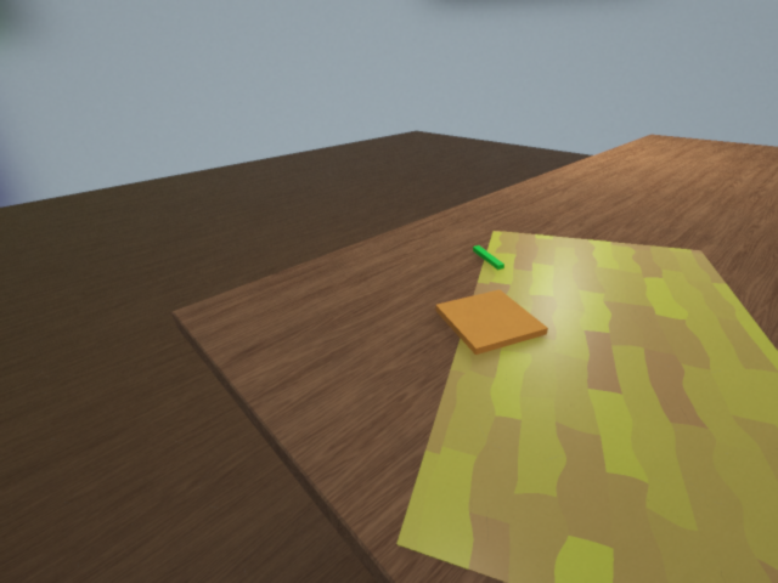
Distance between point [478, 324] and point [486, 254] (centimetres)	20.2
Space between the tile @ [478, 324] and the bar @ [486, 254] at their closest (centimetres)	7.6
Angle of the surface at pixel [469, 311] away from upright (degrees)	90
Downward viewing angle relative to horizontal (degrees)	31
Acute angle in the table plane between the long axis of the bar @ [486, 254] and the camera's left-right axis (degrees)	70
